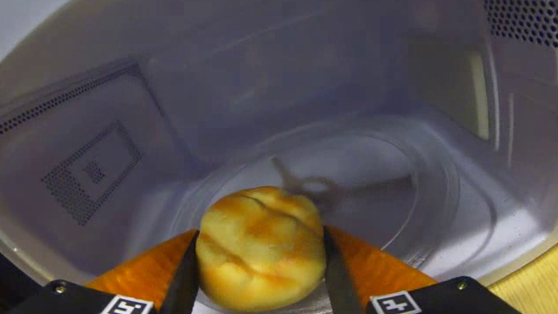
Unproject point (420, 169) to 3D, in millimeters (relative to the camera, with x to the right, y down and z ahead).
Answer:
(107, 14, 201)

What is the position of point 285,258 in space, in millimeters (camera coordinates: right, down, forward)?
(3, 47, 110)

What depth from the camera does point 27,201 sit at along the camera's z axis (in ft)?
0.405

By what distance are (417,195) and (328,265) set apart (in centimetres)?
10.2

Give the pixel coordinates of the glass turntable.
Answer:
[438,186]

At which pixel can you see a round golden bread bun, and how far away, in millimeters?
[261, 248], 111 millimeters

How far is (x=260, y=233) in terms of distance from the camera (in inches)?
4.53

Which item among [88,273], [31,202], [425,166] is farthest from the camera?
[425,166]

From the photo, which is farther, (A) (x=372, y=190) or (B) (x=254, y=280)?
(A) (x=372, y=190)

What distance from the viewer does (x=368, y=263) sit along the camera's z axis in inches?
4.01

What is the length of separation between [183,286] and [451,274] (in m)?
0.134

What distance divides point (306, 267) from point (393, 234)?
0.083m

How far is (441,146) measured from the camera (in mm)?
205

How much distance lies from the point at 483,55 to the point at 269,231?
15.7 centimetres

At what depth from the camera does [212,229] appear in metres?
0.122

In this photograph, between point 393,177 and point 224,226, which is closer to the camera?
point 224,226

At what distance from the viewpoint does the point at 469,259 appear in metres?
0.126

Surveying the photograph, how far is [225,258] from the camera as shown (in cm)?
11.0

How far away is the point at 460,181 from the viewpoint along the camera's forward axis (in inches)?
6.69
